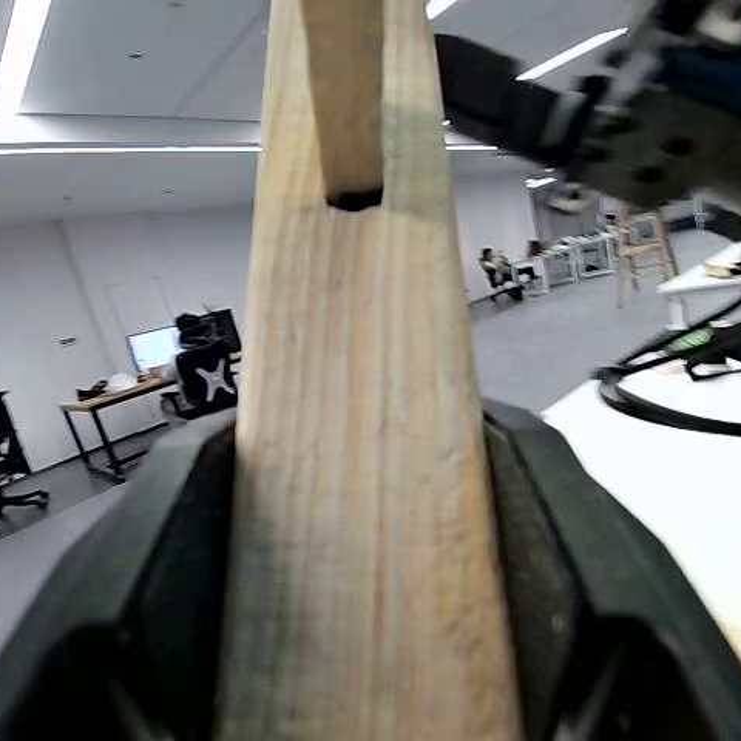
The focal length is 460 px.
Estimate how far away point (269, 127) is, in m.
0.104
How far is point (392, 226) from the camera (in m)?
0.090
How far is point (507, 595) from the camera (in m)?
0.065
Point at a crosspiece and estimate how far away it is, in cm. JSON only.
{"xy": [341, 79], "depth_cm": 8.3}
